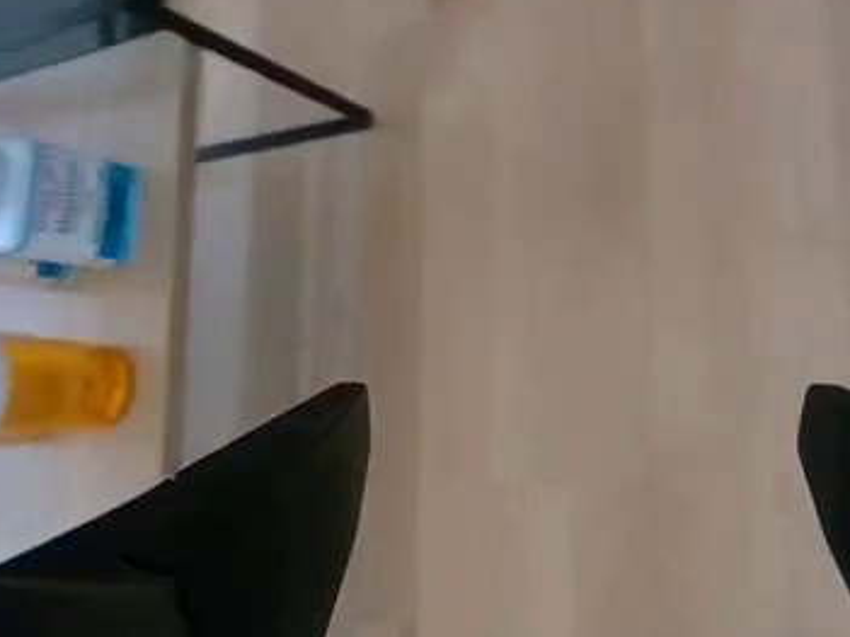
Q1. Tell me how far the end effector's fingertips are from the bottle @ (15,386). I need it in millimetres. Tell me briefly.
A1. Around 290 millimetres, I'd say.

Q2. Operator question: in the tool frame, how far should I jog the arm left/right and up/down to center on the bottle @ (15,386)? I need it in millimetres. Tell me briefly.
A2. Move the gripper 208 millimetres left and 85 millimetres down.

